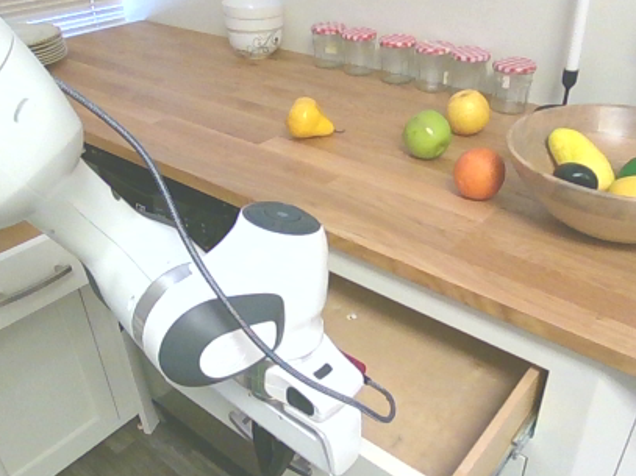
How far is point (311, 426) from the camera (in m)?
0.584
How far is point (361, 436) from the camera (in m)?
0.583
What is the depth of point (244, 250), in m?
0.489
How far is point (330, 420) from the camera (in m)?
0.554
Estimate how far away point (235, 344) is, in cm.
47.5
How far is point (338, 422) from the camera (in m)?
0.557
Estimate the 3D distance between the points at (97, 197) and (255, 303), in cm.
15.1
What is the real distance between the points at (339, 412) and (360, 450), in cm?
5.5
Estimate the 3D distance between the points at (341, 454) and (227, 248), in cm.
22.5
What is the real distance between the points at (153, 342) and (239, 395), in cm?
20.9
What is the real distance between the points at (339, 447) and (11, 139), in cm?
38.9
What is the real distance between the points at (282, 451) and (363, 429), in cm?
11.5
